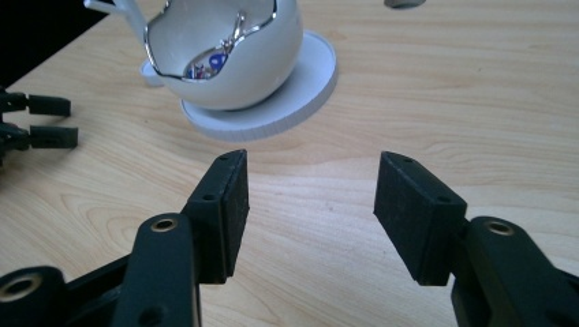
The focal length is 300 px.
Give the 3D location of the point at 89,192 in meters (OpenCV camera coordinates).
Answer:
(-0.188, 0.028, 0.278)

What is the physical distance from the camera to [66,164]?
31.5 centimetres

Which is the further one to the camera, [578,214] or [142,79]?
[142,79]

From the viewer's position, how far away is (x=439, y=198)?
74 millimetres

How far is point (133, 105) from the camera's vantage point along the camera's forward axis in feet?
1.158

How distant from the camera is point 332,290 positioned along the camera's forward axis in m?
0.177

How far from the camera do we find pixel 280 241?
0.669 feet

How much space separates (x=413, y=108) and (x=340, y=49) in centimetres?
11.9

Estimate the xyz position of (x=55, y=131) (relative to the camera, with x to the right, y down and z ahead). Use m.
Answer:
(-0.240, -0.033, 0.303)

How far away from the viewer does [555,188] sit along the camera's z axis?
0.183 m

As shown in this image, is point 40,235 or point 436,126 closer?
point 436,126

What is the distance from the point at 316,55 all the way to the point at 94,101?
0.952 feet

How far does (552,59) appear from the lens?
0.812 ft

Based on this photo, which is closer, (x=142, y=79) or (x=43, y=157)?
(x=43, y=157)

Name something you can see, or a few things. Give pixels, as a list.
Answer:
- bowl (226, 47)

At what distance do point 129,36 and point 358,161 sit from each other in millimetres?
459

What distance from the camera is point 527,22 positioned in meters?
0.283

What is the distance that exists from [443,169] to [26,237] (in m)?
0.351
